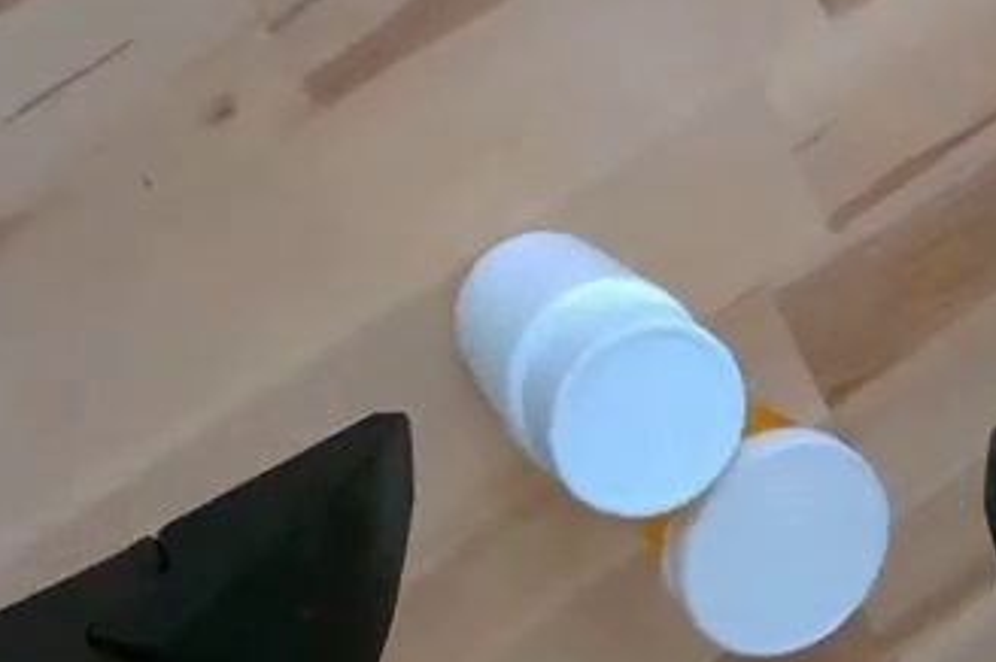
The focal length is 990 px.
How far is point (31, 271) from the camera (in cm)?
19.0
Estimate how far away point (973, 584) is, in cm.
29.9
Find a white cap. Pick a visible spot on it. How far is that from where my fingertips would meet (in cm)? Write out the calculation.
Where the fingertips would meet: pixel (717, 474), depth ≈ 11.0 cm
White cap: pixel (778, 548), depth ≈ 18.7 cm
Ahead = object depth - fingertip depth = 18.7 - 11.0 = 7.7 cm
Right of the fingertips ≈ 1.9 cm
Down from the fingertips ≈ 2.8 cm
Total distance = sqrt(ahead^2 + right^2 + down^2) = sqrt(7.7^2 + 1.9^2 + 2.8^2) = 8.4 cm
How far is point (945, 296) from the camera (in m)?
0.269
